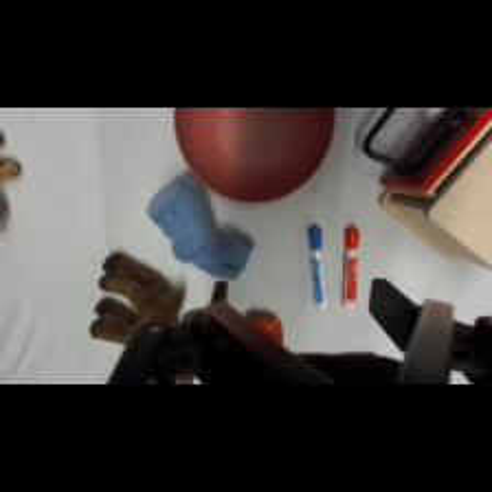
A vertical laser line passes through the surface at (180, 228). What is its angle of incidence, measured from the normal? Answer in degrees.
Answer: 19
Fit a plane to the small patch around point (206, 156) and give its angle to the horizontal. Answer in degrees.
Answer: 56
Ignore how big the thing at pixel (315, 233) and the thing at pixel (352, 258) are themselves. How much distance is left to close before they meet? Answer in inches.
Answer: 1.0
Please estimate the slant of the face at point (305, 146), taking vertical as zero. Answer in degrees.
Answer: 34
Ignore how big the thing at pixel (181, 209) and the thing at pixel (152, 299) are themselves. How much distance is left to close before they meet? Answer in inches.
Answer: 2.0
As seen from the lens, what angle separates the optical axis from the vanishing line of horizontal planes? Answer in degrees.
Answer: 75
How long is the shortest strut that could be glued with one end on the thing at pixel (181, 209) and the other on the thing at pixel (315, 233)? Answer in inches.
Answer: 3.0
